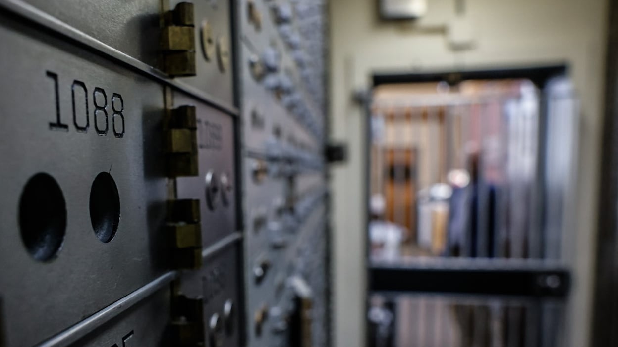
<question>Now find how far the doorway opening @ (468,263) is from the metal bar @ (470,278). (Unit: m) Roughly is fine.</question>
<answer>Close to 0.1 metres.</answer>
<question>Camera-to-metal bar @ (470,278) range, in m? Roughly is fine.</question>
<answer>4.3 metres.</answer>
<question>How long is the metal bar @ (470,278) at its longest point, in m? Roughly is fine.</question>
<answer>close to 1.1 metres</answer>
